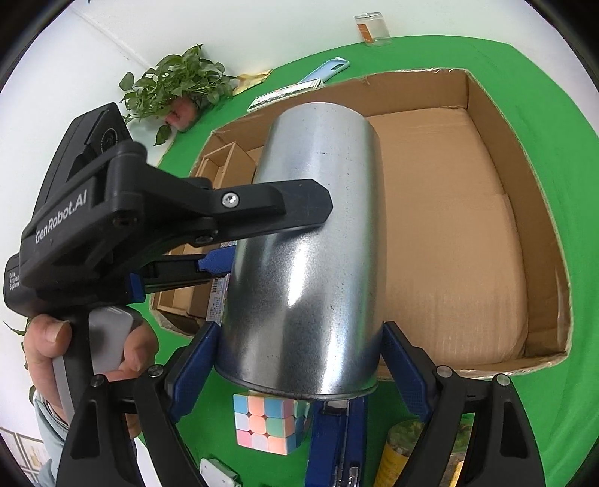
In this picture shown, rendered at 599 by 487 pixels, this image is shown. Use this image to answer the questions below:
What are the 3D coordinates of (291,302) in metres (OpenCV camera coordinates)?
(-0.004, 0.017, 0.090)

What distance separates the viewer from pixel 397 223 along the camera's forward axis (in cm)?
22.3

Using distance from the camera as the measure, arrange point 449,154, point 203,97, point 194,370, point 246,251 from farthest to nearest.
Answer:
point 203,97 > point 449,154 > point 246,251 > point 194,370

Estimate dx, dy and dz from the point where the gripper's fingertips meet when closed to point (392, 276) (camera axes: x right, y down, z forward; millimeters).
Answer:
(85, -21, 82)

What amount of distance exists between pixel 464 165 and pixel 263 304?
265mm

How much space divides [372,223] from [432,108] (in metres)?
0.292

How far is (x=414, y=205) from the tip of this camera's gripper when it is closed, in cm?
17.3

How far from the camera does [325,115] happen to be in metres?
0.117

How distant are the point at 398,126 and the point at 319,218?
267 millimetres

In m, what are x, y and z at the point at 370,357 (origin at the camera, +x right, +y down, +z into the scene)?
(0.030, 0.044, 0.095)

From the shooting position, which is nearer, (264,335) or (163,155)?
(264,335)

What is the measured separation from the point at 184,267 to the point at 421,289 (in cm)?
21.0

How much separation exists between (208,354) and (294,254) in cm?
5.9

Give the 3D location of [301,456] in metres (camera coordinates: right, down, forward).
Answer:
(-0.001, 0.213, 0.185)

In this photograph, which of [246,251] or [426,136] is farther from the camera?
[426,136]

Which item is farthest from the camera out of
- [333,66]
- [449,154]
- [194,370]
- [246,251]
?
[333,66]

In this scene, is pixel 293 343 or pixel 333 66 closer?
pixel 293 343

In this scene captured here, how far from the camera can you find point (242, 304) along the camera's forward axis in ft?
0.321

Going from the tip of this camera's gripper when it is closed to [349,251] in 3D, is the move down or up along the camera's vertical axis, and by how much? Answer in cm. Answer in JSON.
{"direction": "up", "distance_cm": 4.0}

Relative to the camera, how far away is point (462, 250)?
0.184 meters

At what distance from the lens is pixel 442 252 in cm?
19.2

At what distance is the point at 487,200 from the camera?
184 millimetres

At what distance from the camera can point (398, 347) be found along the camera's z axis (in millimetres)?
90

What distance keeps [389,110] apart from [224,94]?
72.3 centimetres

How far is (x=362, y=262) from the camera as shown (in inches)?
3.91

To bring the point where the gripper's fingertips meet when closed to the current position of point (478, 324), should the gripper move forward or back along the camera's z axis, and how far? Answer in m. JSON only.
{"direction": "forward", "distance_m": 0.029}

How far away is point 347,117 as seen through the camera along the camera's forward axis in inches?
4.69
